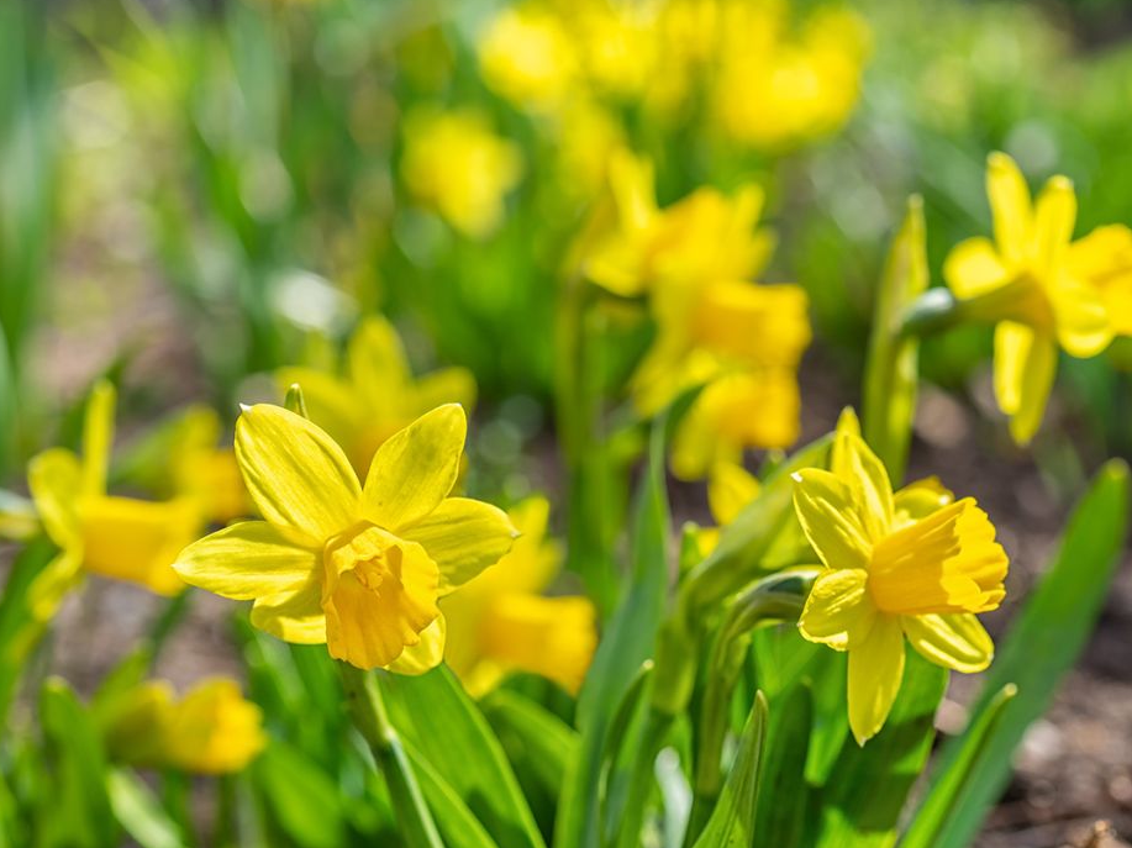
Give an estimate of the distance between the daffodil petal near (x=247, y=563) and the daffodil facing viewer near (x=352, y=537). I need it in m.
0.019 metres
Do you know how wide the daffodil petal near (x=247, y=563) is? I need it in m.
0.014 metres
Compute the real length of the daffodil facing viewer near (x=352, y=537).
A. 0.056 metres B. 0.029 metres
A
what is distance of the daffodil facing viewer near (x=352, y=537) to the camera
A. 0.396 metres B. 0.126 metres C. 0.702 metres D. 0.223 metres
A
